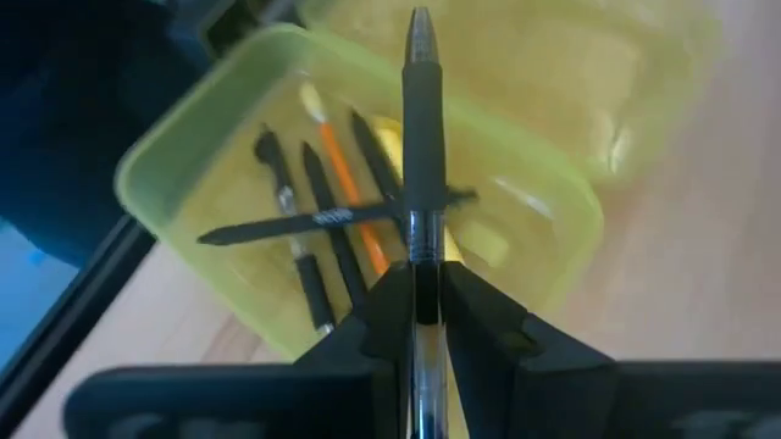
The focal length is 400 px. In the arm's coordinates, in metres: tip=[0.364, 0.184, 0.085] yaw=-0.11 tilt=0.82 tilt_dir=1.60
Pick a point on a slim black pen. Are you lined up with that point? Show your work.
Slim black pen: pixel (417, 160)
Going straight down, the gripper lands at: (427, 287)
Offset right in the image ≈ 0.000 m
Offset up in the image ≈ 0.027 m
Image right, in the arm's axes = (cos(yaw), sin(yaw)) = (cos(-0.11), sin(-0.11)) = (0.994, -0.110)
Image up, in the arm's axes = (-sin(yaw), cos(yaw)) = (0.110, 0.994)
Move = offset right × image right + offset up × image up = 0.000 × (0.994, -0.110) + 0.027 × (0.110, 0.994) = (0.003, 0.027) m
New position = tip + move = (0.364, 0.184) + (0.003, 0.027) = (0.367, 0.211) m
Length of the move = √(0.003² + 0.027²) = 0.027 m
Lined up (within 0.02 m)? 0.027 ≥ 0.02, so no
